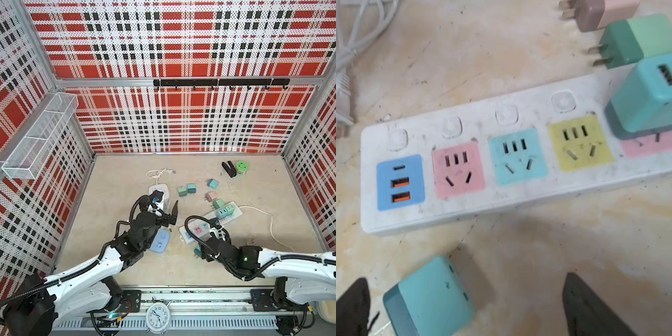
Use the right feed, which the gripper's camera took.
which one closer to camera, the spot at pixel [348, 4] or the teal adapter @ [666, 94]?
The teal adapter @ [666, 94].

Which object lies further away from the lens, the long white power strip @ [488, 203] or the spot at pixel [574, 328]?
The long white power strip @ [488, 203].

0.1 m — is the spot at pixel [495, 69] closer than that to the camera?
Nope.

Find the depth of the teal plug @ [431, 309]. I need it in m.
0.148 m.

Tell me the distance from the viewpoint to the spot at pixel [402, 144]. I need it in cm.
17.5 cm.

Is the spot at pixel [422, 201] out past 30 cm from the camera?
Nope.

